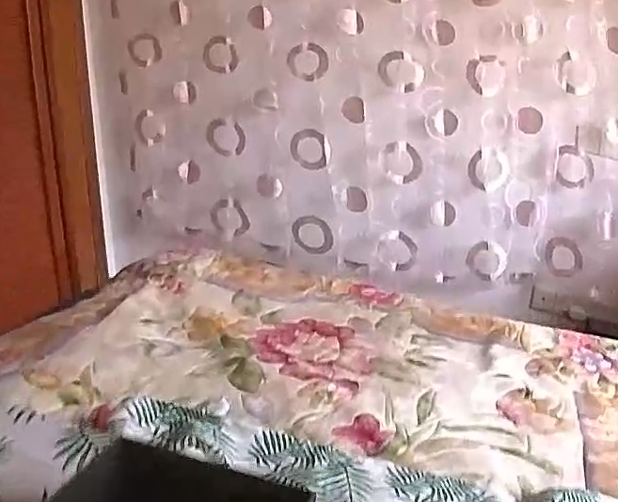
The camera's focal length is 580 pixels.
| deeper of pixel 33,250 and pixel 378,41 | pixel 378,41 |
| measured distance pixel 71,374 to pixel 33,250 (cm) | 47 |
| range pixel 378,41 to pixel 514,295 (cm) | 100 |
| greater camera distance (pixel 514,295, pixel 71,374) | pixel 514,295 |
